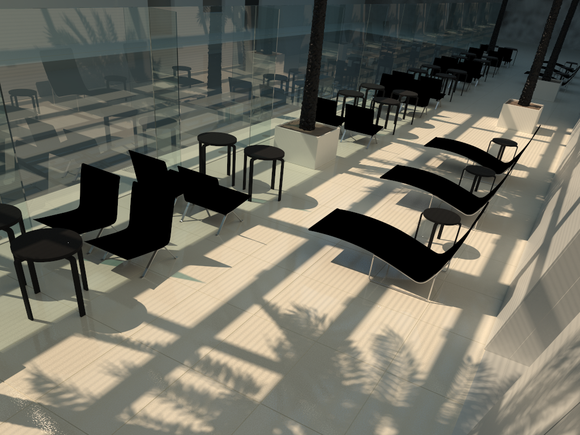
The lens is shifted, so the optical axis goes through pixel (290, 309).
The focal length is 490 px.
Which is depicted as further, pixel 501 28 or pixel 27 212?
pixel 501 28

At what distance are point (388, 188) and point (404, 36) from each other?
931cm

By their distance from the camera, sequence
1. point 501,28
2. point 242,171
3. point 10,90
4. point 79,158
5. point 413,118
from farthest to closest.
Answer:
point 501,28
point 413,118
point 242,171
point 79,158
point 10,90

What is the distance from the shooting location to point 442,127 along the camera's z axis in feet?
45.3

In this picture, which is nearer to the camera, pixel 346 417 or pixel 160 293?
pixel 346 417

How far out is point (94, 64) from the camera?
265 inches

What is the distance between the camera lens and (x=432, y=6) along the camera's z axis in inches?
694

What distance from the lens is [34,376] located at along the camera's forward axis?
4.61 metres

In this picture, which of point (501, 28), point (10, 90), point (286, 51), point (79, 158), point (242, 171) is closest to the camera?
point (10, 90)

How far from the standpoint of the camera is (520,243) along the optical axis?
8.03 metres

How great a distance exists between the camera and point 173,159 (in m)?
8.25

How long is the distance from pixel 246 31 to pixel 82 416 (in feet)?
26.1

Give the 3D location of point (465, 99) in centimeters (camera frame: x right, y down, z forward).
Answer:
(622, -743, 1748)

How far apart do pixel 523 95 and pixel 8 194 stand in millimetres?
13913

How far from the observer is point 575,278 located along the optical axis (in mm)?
4764

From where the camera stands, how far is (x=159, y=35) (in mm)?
7275

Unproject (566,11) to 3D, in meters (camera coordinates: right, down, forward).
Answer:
(20.36, -22.00, 36.41)

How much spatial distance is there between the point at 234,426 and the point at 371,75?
1293 centimetres

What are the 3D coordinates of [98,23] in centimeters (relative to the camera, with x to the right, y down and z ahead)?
(-254, -379, 655)

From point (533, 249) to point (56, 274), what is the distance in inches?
246

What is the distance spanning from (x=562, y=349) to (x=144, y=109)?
711 cm

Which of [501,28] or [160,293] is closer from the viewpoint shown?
[160,293]

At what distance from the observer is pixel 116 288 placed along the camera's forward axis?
590 cm
